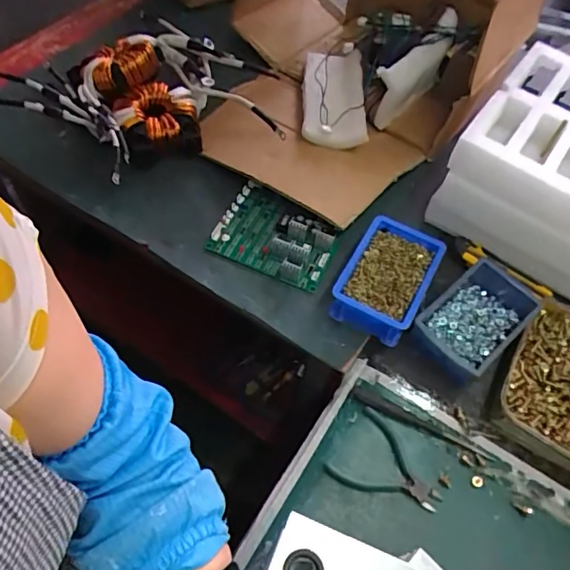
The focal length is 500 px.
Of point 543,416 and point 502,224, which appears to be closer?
point 543,416

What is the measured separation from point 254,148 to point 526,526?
60.2 centimetres

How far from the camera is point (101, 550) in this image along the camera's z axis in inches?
13.60

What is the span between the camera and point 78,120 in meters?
0.71

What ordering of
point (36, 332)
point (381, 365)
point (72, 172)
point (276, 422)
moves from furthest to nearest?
point (276, 422), point (72, 172), point (381, 365), point (36, 332)

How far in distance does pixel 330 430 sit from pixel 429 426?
11.3 cm

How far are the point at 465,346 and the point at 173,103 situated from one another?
0.53 m

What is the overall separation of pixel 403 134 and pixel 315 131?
0.16 m

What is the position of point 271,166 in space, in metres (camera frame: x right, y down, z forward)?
(-0.019, -0.175, 0.743)

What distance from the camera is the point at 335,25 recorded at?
2.961 ft

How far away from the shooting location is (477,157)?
1.902 ft

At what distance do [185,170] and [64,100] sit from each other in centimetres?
19.2

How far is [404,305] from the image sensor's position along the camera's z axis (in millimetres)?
597

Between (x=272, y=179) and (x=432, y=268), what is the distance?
0.909 ft

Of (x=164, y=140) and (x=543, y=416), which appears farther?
(x=164, y=140)

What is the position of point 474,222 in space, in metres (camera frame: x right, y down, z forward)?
(0.249, -0.082, 0.656)

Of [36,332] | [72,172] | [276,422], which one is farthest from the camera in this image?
[276,422]

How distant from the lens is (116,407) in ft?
1.12

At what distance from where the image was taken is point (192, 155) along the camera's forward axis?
2.416 ft

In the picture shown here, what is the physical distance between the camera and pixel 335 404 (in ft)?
1.85

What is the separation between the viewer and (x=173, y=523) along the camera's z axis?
14.05 inches

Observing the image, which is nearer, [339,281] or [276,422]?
[339,281]

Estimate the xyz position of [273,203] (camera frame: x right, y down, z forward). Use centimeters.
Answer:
(-1.6, -11.4, 69.8)
